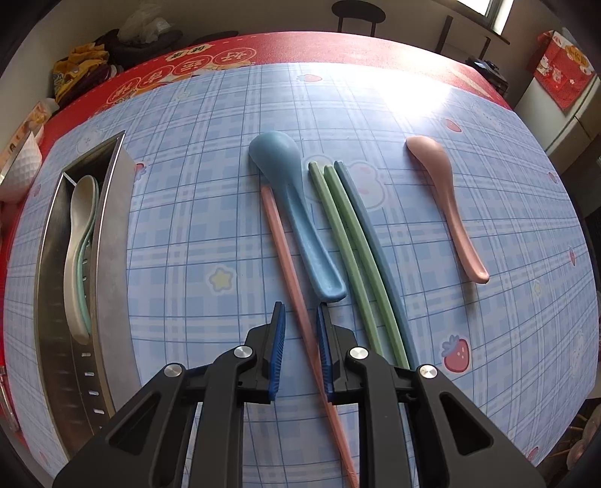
How far off is the pink chopstick located at column 289, row 270 from the checked worktop located at column 187, row 225?
=> approximately 3.1 in
Report the depth value at the pink chopstick located at column 289, row 270.
=> approximately 5.3 in
If you stretched a string from the steel holder located at column 112, row 233 straight to the spot at pixel column 451, row 299, how long would it be?
=> approximately 9.4 in
hey which is further back, the spot at pixel column 208, row 71 or the checked worktop located at column 187, row 225
=> the spot at pixel column 208, row 71
8.2 in — is the steel holder located at column 112, row 233 closer than that to the camera? Yes or no?
=> yes
Could you tell me how far apart the spot at pixel column 183, row 341 and the spot at pixel column 194, row 325 really are?
=> approximately 0.5 in
Of the two, the spot at pixel column 451, row 299 and the spot at pixel column 155, row 107, which is closest to the camera?
=> the spot at pixel column 451, row 299
